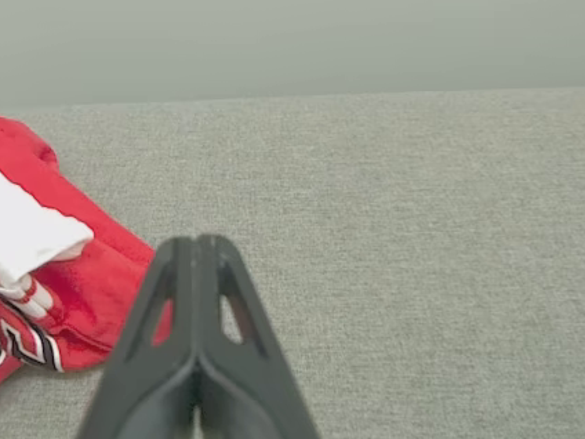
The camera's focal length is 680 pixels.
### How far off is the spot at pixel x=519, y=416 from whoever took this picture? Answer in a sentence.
From the look of it, the spot at pixel x=519, y=416 is 26.0 centimetres from the camera.

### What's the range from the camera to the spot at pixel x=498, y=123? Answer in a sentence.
From the look of it, the spot at pixel x=498, y=123 is 42.9 centimetres from the camera.

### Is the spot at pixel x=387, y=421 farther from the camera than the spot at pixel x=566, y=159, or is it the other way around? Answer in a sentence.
Measured from the camera, the farther of the spot at pixel x=387, y=421 and the spot at pixel x=566, y=159 is the spot at pixel x=566, y=159.

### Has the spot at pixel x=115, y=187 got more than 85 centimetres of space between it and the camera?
Nope

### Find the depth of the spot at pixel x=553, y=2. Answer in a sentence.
From where the picture was taken, the spot at pixel x=553, y=2 is about 65.1 centimetres away.

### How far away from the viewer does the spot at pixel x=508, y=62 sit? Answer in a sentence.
The spot at pixel x=508, y=62 is at a depth of 68.9 centimetres.

